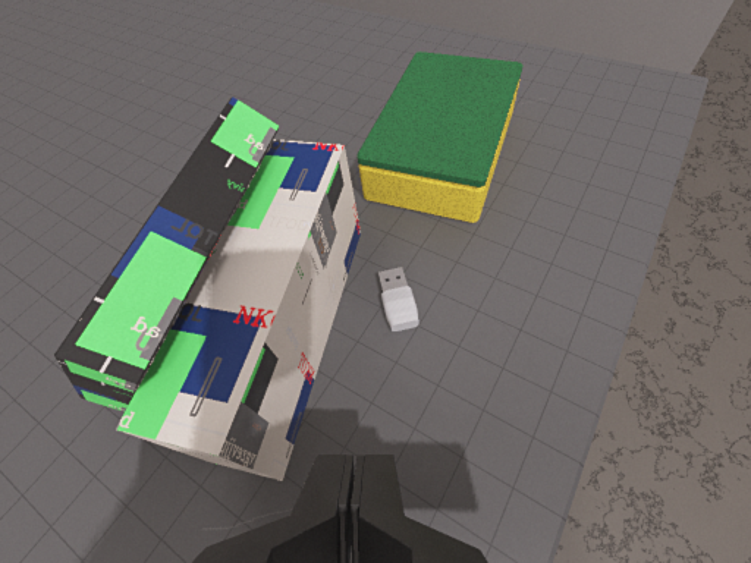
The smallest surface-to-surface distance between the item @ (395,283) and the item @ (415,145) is 40mm.
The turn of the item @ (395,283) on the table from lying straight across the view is 79 deg.
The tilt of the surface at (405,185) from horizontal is 89 deg.
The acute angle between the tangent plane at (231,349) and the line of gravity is 90 deg.
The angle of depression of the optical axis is 57 deg.
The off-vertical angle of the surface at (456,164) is 90 deg.
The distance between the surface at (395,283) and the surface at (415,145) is 70mm.
